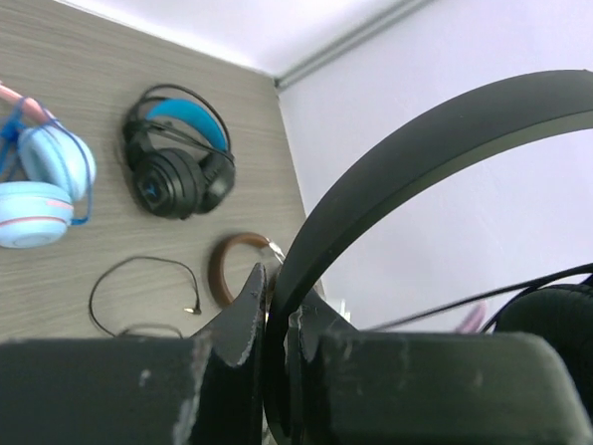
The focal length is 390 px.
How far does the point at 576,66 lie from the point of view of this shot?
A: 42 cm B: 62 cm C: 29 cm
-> B
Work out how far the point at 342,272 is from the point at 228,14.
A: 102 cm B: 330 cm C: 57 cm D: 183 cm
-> C
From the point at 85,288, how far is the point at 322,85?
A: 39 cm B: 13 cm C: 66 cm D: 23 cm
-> C
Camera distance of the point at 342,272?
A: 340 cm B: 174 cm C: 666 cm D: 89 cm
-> D
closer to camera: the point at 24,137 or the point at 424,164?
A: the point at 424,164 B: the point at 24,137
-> A
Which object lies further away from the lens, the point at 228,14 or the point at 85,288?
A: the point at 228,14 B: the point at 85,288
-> A
